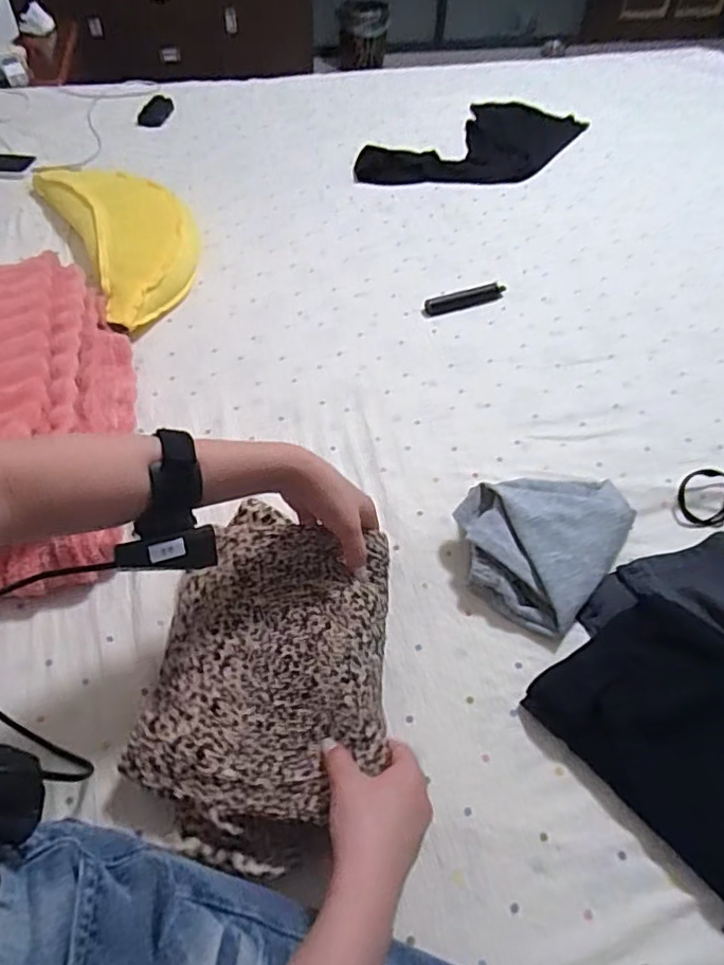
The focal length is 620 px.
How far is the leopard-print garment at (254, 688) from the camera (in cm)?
52.0
